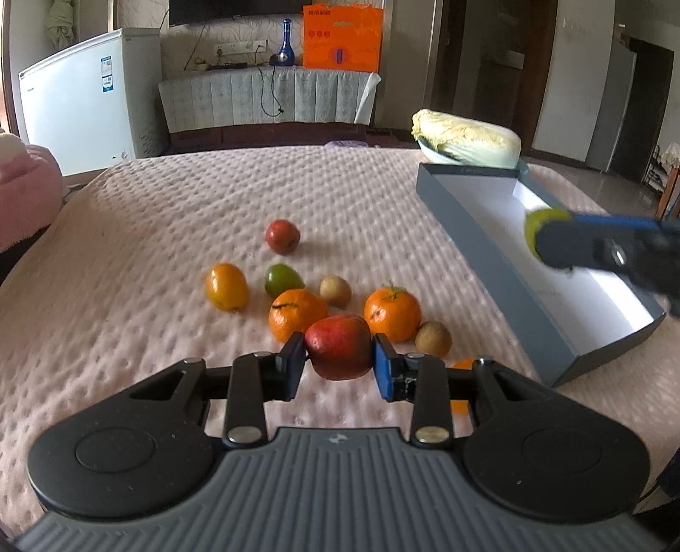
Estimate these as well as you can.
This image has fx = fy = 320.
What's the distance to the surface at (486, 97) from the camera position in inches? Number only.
112.2

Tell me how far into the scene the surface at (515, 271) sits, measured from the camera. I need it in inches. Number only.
8.7

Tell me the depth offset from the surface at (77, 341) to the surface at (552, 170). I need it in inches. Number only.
15.6

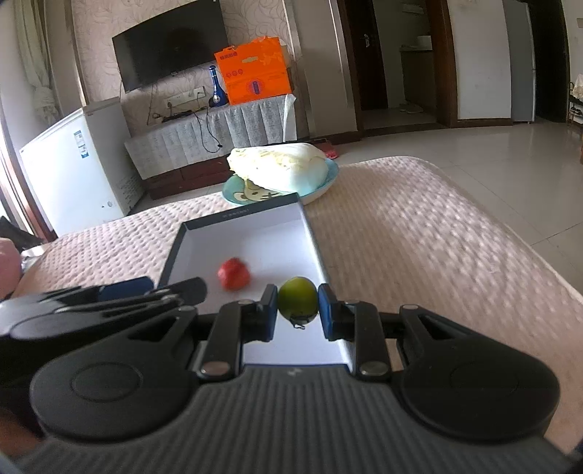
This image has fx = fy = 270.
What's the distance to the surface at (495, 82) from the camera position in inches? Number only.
73.4

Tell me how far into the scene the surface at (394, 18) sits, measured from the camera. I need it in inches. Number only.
96.9

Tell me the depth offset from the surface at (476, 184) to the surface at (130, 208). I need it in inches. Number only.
16.3

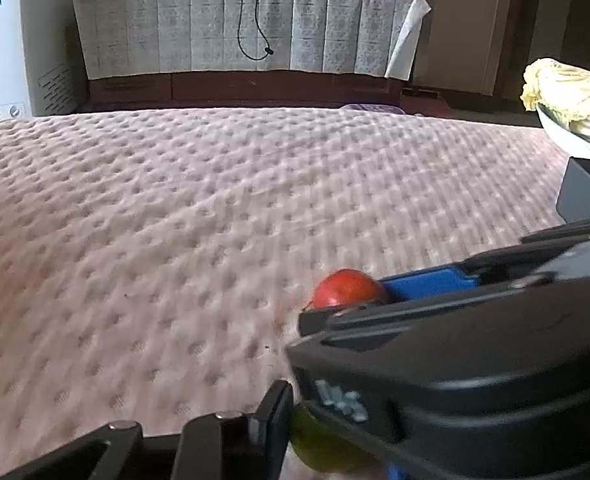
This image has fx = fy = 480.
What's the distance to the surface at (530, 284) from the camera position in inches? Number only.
3.6

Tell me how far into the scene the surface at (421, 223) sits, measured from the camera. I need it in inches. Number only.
11.3

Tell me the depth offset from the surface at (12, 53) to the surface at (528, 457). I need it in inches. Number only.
-50.6

